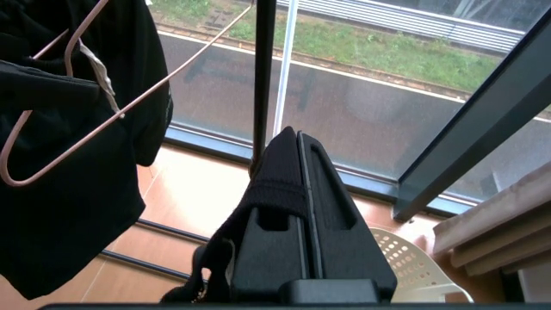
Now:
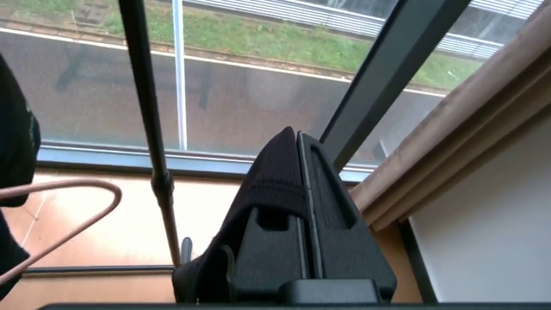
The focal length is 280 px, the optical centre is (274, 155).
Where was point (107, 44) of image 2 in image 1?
[226, 45]
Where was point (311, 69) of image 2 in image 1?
[420, 84]
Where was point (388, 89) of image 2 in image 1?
[514, 114]
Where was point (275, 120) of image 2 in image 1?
[371, 131]
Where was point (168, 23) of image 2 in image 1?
[281, 29]
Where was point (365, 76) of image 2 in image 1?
[484, 96]
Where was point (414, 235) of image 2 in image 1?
[523, 293]
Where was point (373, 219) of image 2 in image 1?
[467, 259]
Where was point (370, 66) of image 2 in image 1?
[494, 86]
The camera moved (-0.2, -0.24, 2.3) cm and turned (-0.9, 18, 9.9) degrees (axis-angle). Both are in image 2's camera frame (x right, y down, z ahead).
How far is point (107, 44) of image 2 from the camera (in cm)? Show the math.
In image 1: (226, 45)
Lens distortion: small
Without the rotation = (226, 45) rotated by (0.9, -18, -9.9) degrees = (104, 45)
Shift in x = 104 - 107 = -3 px, too small to triangulate
Depth ≈ 87.8 cm
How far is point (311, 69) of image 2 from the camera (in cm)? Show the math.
In image 1: (420, 84)
Lens distortion: small
Without the rotation = (420, 84) rotated by (0.9, -18, -9.9) degrees = (309, 72)
Shift in y = 72 - 69 = 3 px, too small to triangulate
Depth ≈ 101.6 cm
